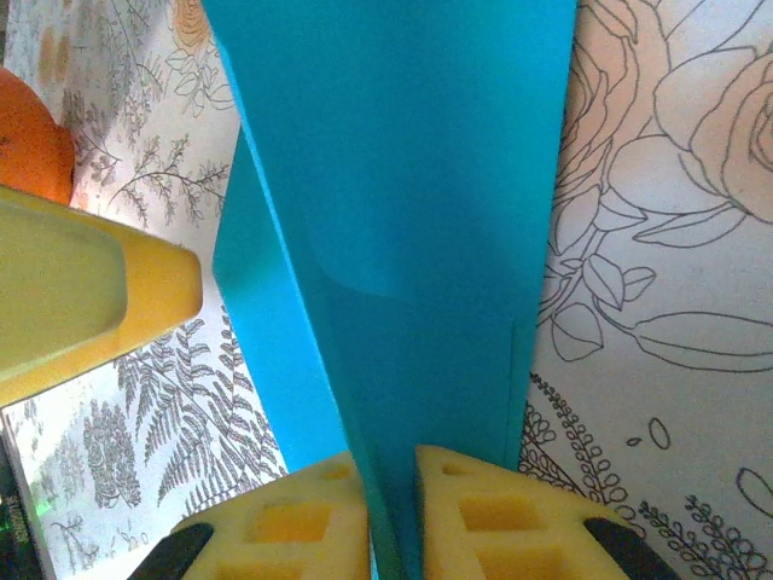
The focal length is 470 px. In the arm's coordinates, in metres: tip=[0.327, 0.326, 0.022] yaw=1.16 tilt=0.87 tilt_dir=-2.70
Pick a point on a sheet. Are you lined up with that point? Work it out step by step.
Sheet: pixel (393, 514)
Going straight down, the gripper lands at: (421, 460)
Gap right in the picture ≈ 0.007 m (measured parallel to the ground, though from here the point appears left of the landing spot)
Gap up in the picture ≈ -0.004 m
Picture right, in the arm's axes = (cos(yaw), sin(yaw)) = (cos(1.16), sin(1.16)) = (0.399, 0.917)
Picture up, in the arm's axes = (-sin(yaw), cos(yaw)) = (-0.917, 0.399)
Move = gap right × picture right + gap up × picture up = 0.007 × (0.399, 0.917) + (-0.004) × (-0.917, 0.399) = (0.006, 0.005) m
Target = tip + move = (0.327, 0.326) + (0.006, 0.005) = (0.333, 0.331) m
Length of the move = √(0.006² + 0.005²) = 0.008 m
Lined up (within 0.02 m)? 0.008 < 0.02, so yes
